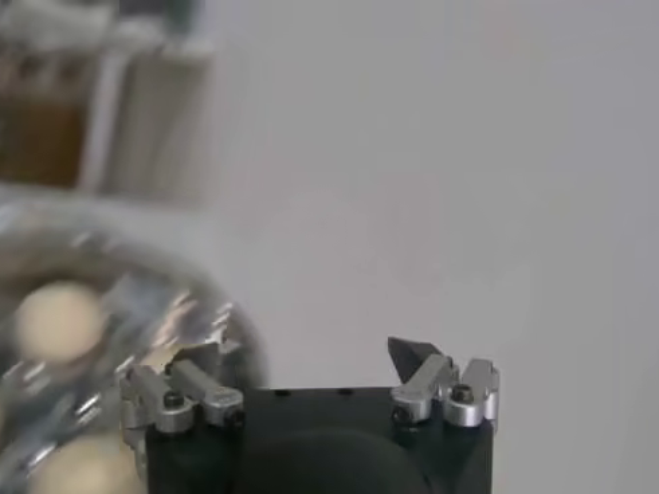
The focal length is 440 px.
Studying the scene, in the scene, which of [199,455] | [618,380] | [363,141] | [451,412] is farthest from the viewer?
[363,141]

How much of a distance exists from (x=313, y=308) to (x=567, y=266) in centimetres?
25.9

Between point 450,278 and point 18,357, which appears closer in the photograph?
point 18,357

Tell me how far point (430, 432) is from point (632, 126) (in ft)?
1.321

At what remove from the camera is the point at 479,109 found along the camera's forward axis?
1.496 ft

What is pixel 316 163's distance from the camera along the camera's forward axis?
0.519m

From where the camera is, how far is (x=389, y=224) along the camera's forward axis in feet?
1.641

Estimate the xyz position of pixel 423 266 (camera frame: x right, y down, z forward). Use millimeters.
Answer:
(97, 21, 472)

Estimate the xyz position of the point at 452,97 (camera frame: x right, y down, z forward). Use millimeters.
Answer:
(125, -152, 463)

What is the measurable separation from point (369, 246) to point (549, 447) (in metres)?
0.256

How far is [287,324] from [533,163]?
1.005ft

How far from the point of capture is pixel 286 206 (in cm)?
52.5

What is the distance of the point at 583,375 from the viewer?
41.5 cm

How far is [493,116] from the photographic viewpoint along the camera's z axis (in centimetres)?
45.2

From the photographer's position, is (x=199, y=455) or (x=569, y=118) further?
(x=569, y=118)

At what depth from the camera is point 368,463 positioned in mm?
130

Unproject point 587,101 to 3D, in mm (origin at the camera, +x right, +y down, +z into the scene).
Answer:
(238, -135, 430)

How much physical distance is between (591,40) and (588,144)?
96 mm

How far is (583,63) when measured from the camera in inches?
16.99

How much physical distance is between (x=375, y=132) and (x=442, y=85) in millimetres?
83

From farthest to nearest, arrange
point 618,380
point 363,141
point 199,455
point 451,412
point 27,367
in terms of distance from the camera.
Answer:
point 363,141 > point 618,380 > point 27,367 > point 451,412 > point 199,455

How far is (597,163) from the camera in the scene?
1.398ft

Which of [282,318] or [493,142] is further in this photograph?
[282,318]
